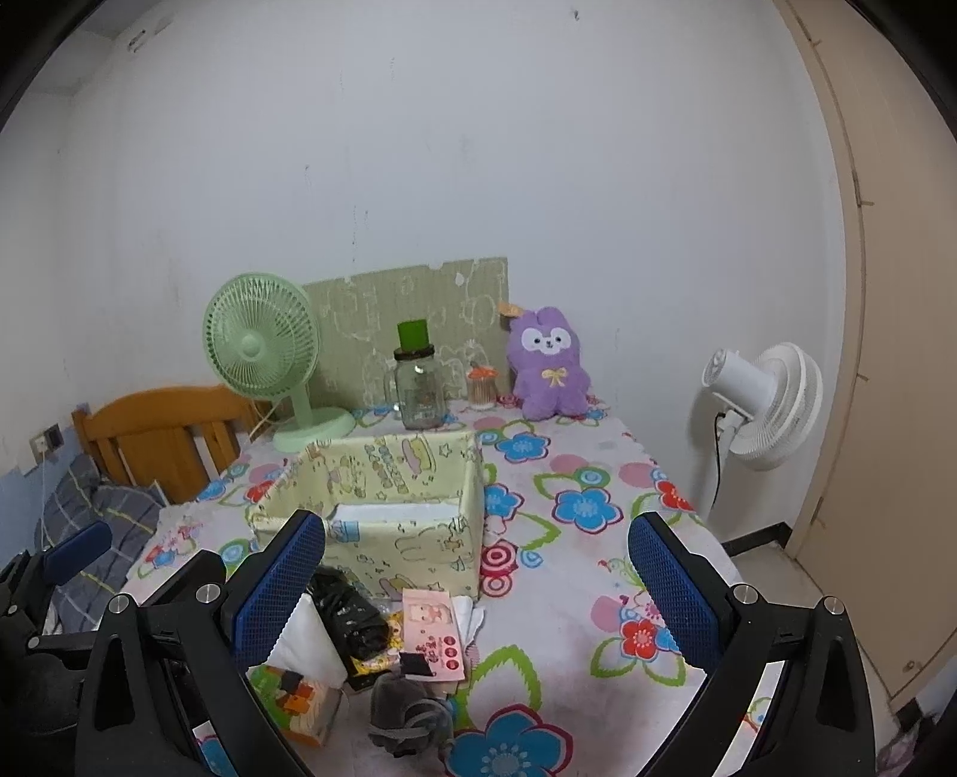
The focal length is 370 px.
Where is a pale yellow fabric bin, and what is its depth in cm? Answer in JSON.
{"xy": [383, 496], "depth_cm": 42.2}
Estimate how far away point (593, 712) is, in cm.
18.0
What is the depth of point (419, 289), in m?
0.70
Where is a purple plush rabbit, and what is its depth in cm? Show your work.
Pixel: (548, 365)
Edge pixels: (510, 369), (580, 360)
Size in pixels = √((580 − 510)² + (369 − 360)²) = 71 px
True size ≈ 12.9 cm
Depth = focal length × true size / size in pixels = 370 × 12.9 / 71 = 67.2 cm
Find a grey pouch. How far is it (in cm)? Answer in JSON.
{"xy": [407, 712], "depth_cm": 16.3}
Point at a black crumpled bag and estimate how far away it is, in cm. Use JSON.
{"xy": [350, 616], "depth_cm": 22.5}
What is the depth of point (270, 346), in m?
0.50
